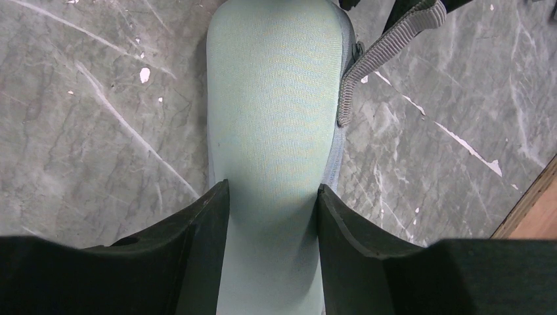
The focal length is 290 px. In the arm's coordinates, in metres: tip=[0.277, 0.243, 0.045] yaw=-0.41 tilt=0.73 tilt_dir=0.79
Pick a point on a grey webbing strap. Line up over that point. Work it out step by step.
Grey webbing strap: pixel (424, 16)
Spot straight below the gripper: (272, 191)
Error right in the picture ≈ 0.060 m
Error up in the picture ≈ 0.083 m
Picture right, in the arm's axes = (cos(yaw), sin(yaw)) = (cos(-0.41), sin(-0.41)) = (0.917, -0.399)
Picture up, in the arm's axes = (-sin(yaw), cos(yaw)) = (0.399, 0.917)
Move = error right × picture right + error up × picture up = 0.060 × (0.917, -0.399) + 0.083 × (0.399, 0.917) = (0.088, 0.052) m
New position = tip + move = (0.277, 0.243) + (0.088, 0.052) = (0.365, 0.295) m
Distance to move = √(0.088² + 0.052²) = 0.102 m
Lined up to begin with (within 0.02 m)? 0.102 ≥ 0.02, so no
